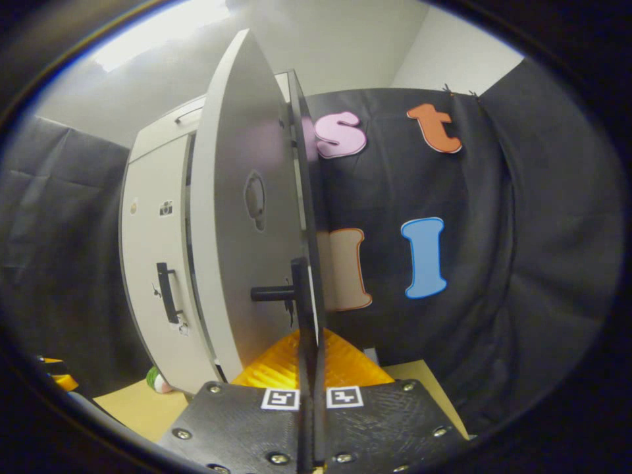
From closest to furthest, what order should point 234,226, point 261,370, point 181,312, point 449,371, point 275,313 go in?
point 261,370
point 234,226
point 275,313
point 181,312
point 449,371

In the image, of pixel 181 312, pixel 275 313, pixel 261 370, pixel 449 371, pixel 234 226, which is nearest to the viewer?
pixel 261 370

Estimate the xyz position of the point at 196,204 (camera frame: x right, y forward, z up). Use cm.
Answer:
(-5.9, 9.2, 1.9)

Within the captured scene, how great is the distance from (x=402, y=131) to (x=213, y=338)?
2.777ft

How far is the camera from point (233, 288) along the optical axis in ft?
0.323

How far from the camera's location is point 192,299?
354 mm

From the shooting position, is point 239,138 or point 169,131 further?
point 169,131

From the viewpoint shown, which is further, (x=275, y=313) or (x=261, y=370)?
(x=275, y=313)

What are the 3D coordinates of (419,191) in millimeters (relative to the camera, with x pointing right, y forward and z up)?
(349, 636, 173)

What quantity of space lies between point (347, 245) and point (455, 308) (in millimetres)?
496

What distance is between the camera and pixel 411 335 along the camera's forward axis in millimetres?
653

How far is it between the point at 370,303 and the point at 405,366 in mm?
388

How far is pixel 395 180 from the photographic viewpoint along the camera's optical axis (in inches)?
25.55

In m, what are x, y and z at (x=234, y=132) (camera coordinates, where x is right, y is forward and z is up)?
(-0.052, 0.114, 0.077)

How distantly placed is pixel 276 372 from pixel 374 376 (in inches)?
1.88

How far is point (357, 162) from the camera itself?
2.186 ft

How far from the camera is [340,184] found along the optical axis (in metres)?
0.671

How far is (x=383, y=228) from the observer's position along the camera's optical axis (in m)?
0.657

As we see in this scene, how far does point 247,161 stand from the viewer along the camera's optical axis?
5.29 inches

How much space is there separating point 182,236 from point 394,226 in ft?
1.952

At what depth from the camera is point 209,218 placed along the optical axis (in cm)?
9.1

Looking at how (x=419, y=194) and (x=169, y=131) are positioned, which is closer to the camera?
(x=169, y=131)
